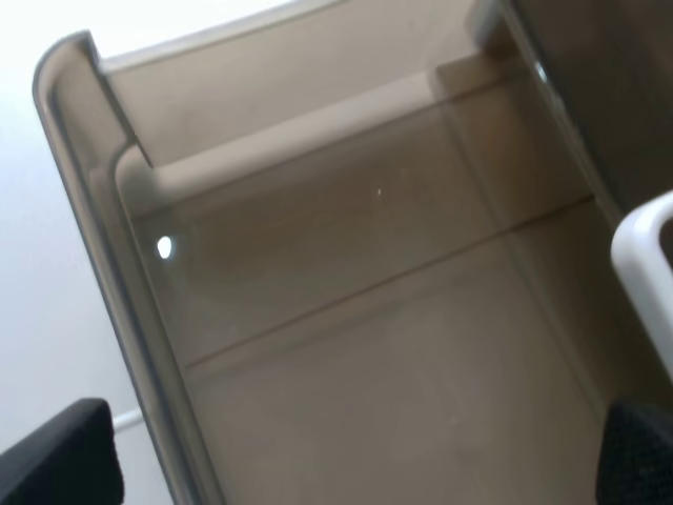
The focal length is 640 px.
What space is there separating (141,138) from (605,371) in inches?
8.70

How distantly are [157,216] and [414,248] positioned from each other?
0.113 m

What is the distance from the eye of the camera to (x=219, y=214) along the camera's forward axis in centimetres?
27.9

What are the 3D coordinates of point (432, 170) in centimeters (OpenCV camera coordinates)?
(4.3, -3.8, 29.3)

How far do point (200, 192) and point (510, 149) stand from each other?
14.3 cm

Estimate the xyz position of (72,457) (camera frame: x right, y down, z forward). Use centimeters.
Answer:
(-3.9, 3.0, 9.5)

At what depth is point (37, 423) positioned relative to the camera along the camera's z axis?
260 mm

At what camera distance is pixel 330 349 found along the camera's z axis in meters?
0.275

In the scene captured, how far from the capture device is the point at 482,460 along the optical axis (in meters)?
0.275

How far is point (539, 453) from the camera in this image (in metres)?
0.278

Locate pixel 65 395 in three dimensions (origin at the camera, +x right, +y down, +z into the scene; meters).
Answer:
(-0.111, 0.057, 0.263)

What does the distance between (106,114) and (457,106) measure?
0.511ft

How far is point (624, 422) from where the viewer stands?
0.104 metres

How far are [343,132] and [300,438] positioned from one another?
135 mm

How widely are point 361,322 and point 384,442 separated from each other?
0.051m

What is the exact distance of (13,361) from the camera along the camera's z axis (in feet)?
0.863

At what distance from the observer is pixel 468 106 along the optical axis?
300 millimetres

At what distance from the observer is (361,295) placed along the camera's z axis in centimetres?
28.1
